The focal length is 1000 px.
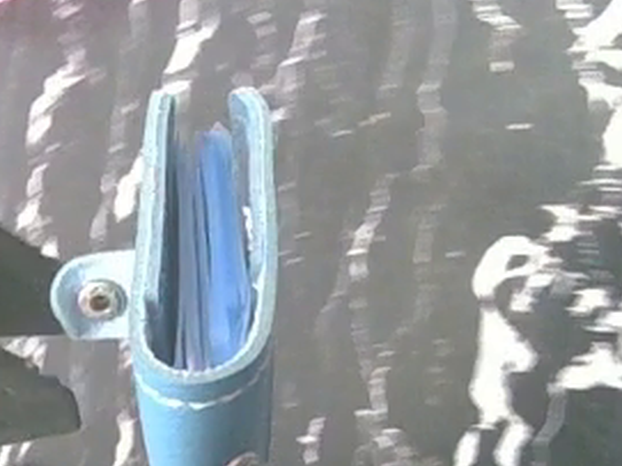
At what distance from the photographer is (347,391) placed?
31.7cm

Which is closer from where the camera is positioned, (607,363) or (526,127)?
(607,363)

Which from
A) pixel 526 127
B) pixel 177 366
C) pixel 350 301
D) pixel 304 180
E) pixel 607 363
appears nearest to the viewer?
pixel 177 366

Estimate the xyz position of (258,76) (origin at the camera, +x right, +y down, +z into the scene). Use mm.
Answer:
(-20, -54, 364)

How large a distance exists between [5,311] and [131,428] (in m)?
0.20

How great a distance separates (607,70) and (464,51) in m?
0.05

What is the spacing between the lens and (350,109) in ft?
1.06

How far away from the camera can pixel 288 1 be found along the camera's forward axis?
0.35m

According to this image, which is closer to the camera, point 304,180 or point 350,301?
point 350,301

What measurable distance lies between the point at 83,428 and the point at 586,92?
0.993 feet

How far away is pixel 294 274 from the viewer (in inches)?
13.41

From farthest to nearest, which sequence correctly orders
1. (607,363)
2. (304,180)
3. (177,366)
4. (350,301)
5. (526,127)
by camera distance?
1. (304,180)
2. (350,301)
3. (526,127)
4. (607,363)
5. (177,366)

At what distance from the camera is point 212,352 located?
0.358ft

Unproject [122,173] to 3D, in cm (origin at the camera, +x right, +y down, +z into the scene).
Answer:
(-8.4, -2.6, 44.1)

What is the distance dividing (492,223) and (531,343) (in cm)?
3.4

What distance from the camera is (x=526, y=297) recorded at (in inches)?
10.37

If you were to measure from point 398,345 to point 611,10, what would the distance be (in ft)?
0.36

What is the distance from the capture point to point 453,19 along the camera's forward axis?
11.42 inches

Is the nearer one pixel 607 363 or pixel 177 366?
pixel 177 366

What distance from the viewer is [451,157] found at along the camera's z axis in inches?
11.33

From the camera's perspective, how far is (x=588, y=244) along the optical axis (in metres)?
0.25

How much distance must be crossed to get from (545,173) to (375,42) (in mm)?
80

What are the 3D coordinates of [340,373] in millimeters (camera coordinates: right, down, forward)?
(9, 45, 319)
